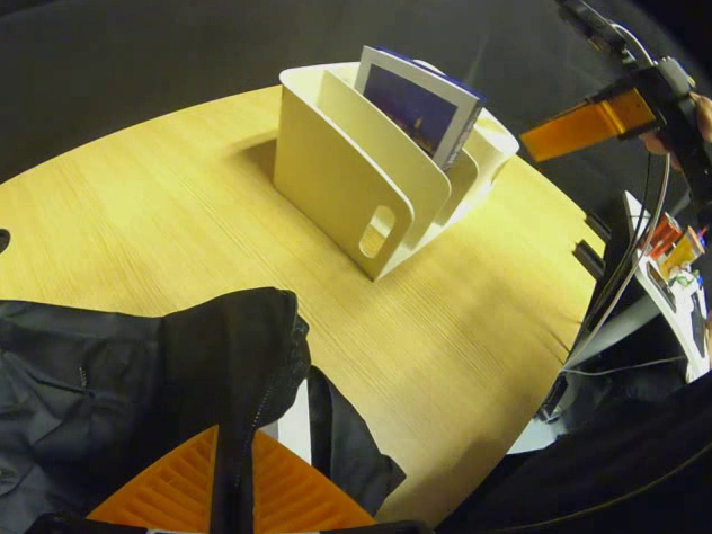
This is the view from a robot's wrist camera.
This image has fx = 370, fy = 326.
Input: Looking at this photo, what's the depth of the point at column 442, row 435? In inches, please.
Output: 14.4 in.
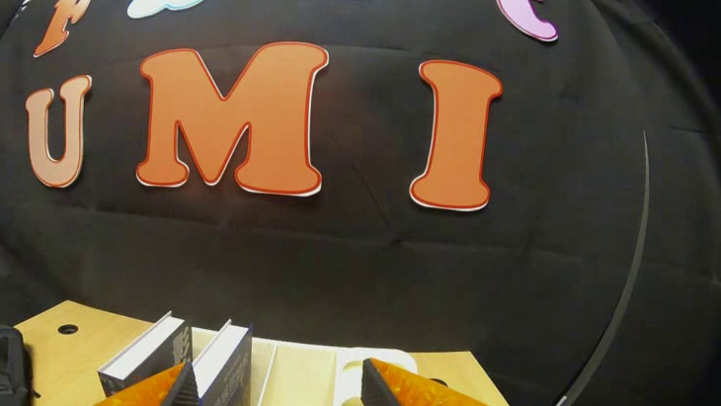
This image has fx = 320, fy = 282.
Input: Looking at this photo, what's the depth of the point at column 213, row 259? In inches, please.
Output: 23.1 in.
